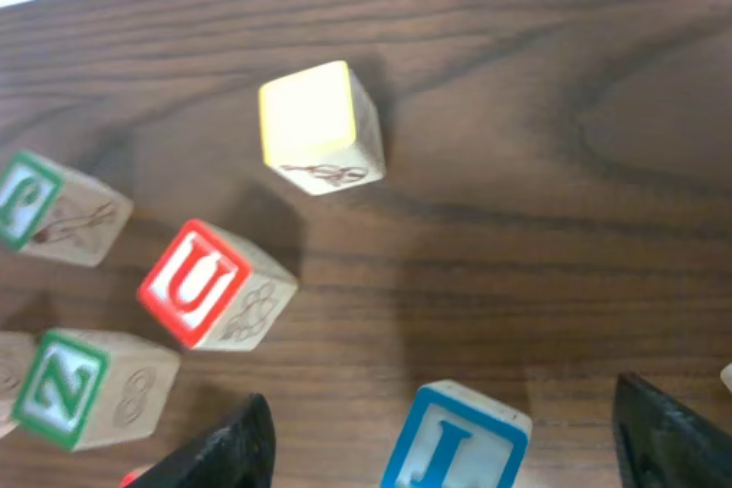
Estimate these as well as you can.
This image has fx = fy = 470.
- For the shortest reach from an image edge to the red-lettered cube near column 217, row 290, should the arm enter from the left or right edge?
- Left.
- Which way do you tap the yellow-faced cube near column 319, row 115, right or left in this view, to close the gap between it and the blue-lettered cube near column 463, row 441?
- Right.
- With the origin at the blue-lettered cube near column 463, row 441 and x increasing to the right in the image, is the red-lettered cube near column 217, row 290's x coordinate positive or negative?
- Negative.
